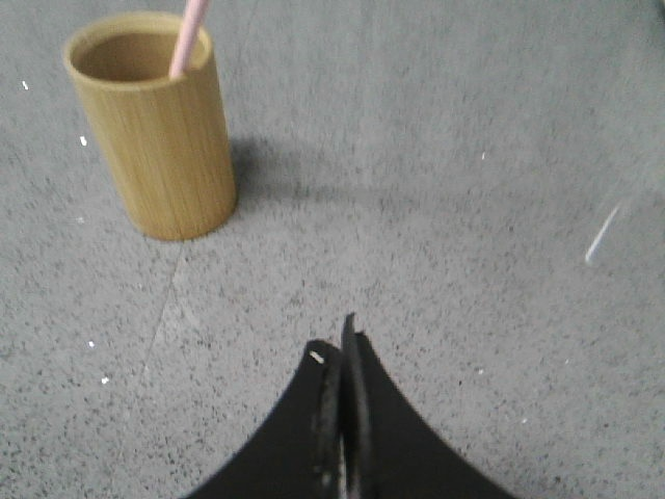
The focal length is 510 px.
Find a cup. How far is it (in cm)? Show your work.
Location: (158, 125)
Edge pixels: (99, 148), (220, 98)
Size in pixels = √((220 - 99)² + (148 - 98)²) = 131 px
Real size ≈ 7.9 cm
Distance from the camera = focal length × real size / size in pixels = 510 × 7.9 / 131 = 30.8 cm
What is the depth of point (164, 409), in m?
0.291
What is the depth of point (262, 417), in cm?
28.8
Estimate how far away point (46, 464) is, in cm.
27.1
